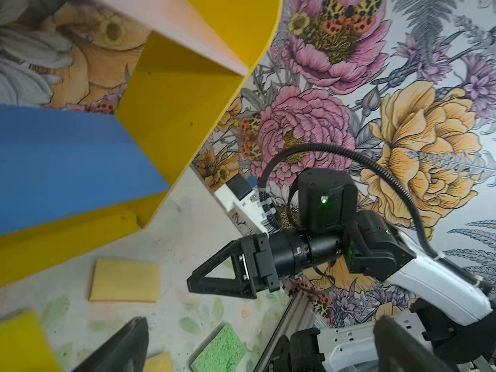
Question: How far are the gripper fingertips from the green sponge in centimeters?
Answer: 44.4 centimeters from the fingertips.

